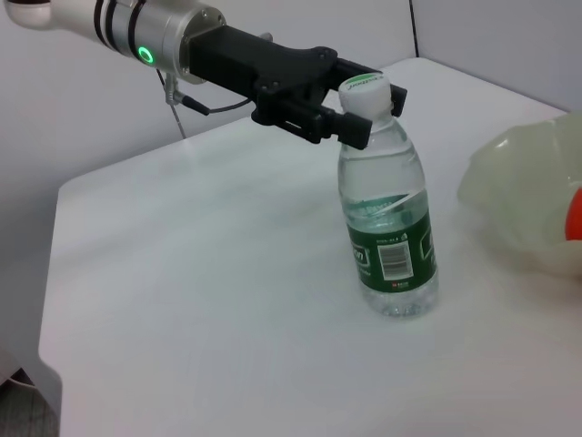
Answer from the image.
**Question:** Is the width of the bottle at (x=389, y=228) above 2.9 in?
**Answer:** no

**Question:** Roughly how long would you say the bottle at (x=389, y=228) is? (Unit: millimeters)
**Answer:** Roughly 178 mm.

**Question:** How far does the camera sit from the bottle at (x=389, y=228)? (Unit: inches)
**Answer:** 14.7 in, roughly.

